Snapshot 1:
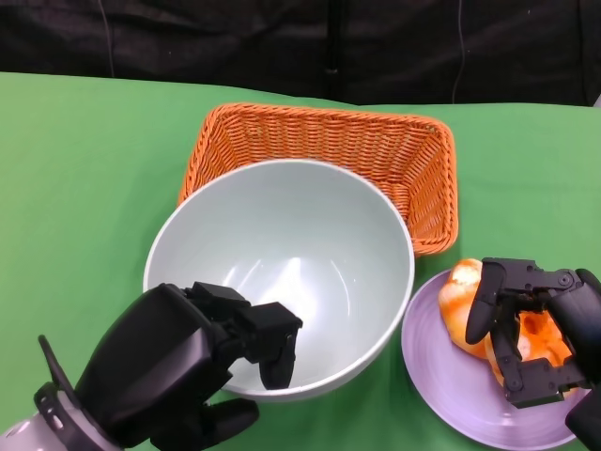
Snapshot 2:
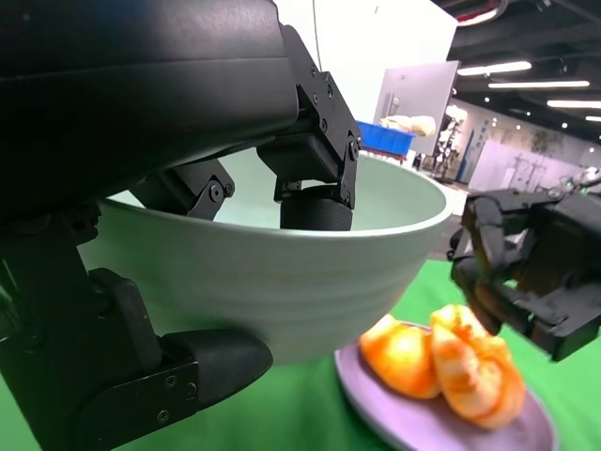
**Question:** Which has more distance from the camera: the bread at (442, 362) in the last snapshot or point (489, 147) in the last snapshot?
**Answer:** The more distant is point (489, 147) in the last snapshot.

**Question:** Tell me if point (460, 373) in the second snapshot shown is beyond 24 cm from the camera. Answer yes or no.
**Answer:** yes

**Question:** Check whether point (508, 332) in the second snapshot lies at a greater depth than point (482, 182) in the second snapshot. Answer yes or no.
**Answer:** no

